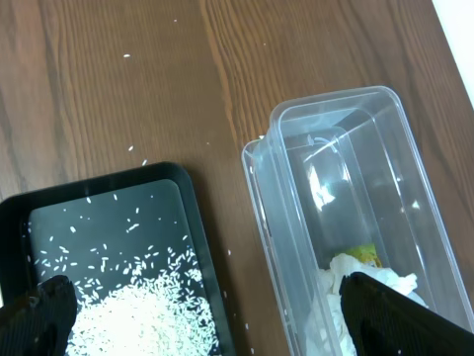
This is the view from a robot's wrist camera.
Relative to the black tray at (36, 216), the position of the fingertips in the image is lower.
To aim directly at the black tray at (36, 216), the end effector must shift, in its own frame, down.
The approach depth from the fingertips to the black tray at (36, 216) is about 20.3 centimeters.
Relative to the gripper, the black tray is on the left.
